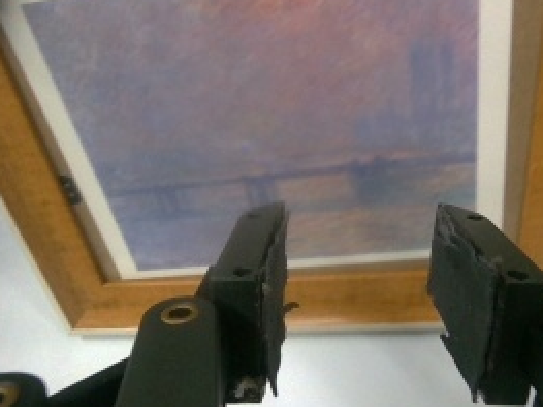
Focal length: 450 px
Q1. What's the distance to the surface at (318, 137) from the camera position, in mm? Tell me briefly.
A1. Seen from the camera, the surface at (318, 137) lies at a depth of 174 millimetres.

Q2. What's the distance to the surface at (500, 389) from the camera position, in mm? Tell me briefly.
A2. Seen from the camera, the surface at (500, 389) lies at a depth of 70 millimetres.

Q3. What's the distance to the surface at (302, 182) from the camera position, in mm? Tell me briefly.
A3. Seen from the camera, the surface at (302, 182) lies at a depth of 184 millimetres.

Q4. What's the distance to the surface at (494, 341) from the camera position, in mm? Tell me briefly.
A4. Seen from the camera, the surface at (494, 341) lies at a depth of 69 millimetres.

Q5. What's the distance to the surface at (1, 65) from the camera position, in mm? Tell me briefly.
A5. Seen from the camera, the surface at (1, 65) lies at a depth of 181 millimetres.

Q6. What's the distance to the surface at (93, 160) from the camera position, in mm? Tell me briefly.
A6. Seen from the camera, the surface at (93, 160) lies at a depth of 198 millimetres.

